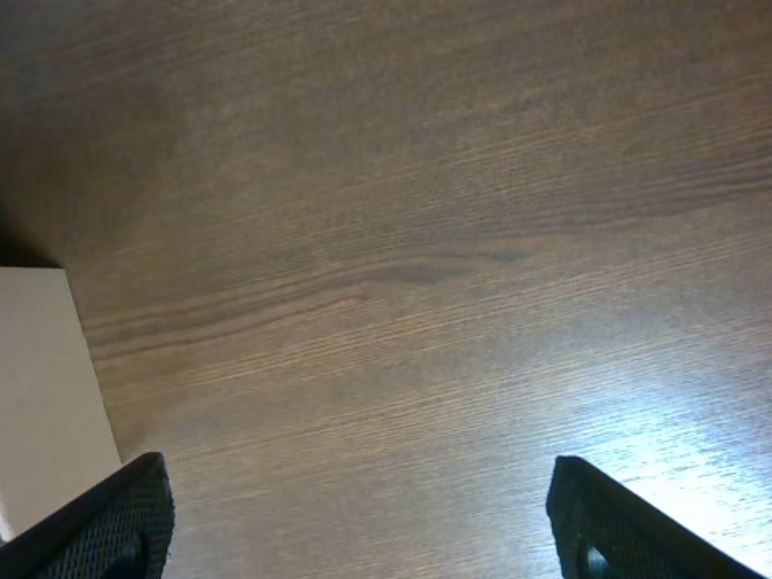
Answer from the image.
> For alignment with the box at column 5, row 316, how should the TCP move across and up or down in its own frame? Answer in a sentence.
Shift 19.4 cm to the left and 5.9 cm down.
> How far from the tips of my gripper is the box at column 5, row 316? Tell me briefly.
Around 26.7 cm to the box.
